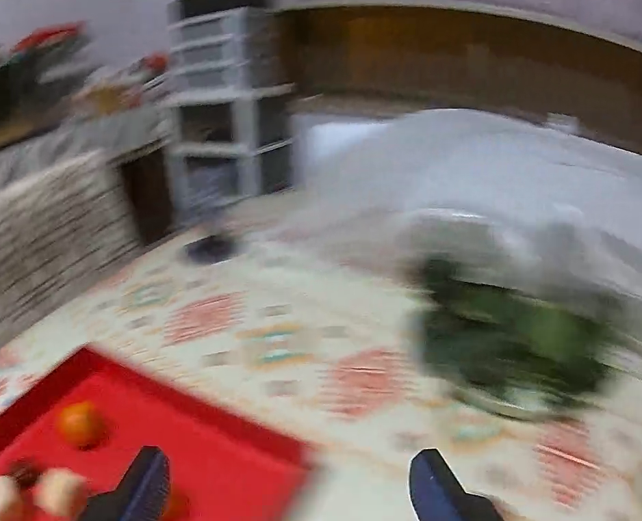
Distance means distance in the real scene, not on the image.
the spot at <213, 164> / the spot at <226, 323> distance - 49.2 inches.
the spot at <514, 437> observed depth - 11.1 inches.
depth at the spot at <213, 164> - 60.6 inches.
the spot at <109, 224> vs the spot at <224, 79> closest - The spot at <109, 224>.
